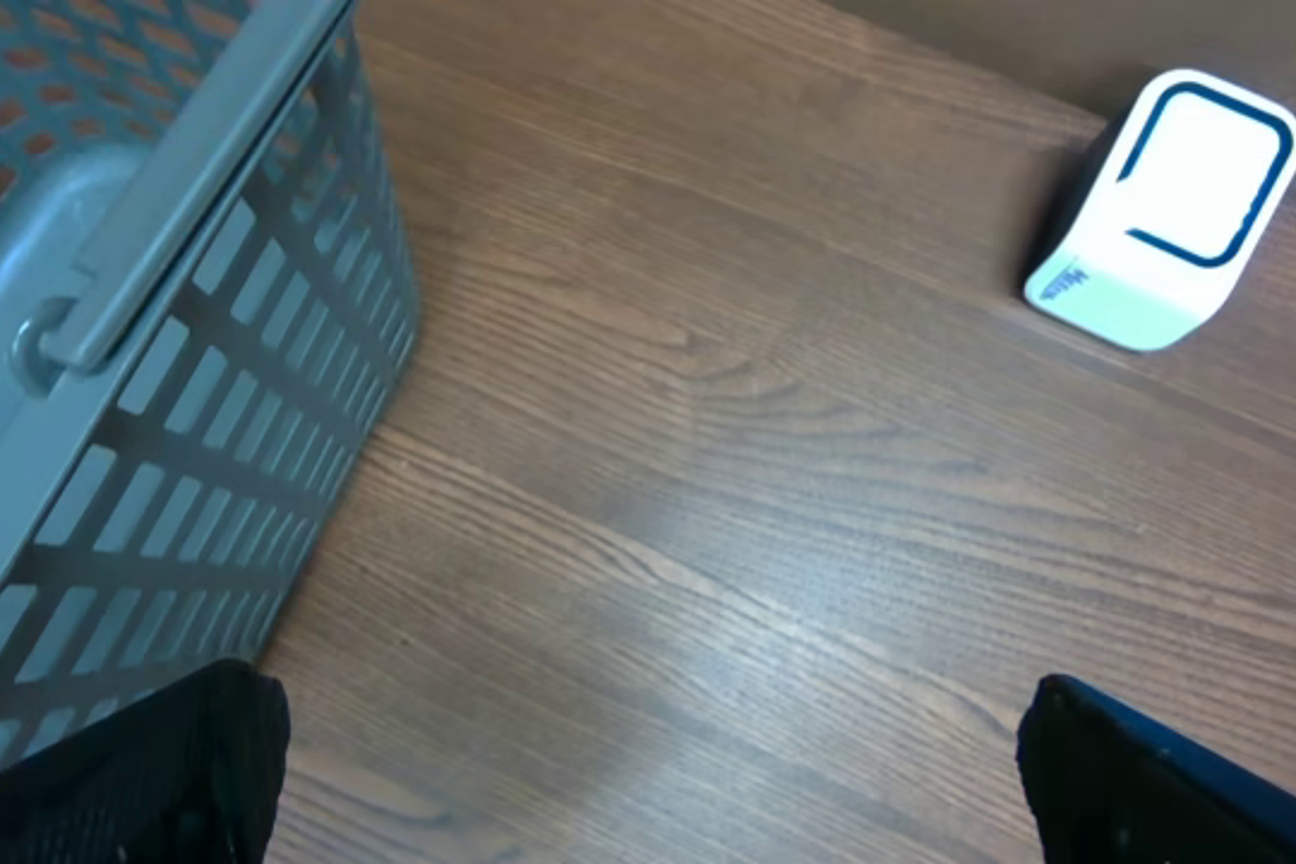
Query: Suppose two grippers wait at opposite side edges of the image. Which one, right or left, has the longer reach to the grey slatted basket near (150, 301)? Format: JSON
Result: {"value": "right"}
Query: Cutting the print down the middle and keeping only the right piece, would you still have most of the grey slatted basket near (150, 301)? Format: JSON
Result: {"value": "no"}
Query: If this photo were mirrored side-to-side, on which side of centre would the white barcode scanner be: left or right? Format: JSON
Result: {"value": "left"}
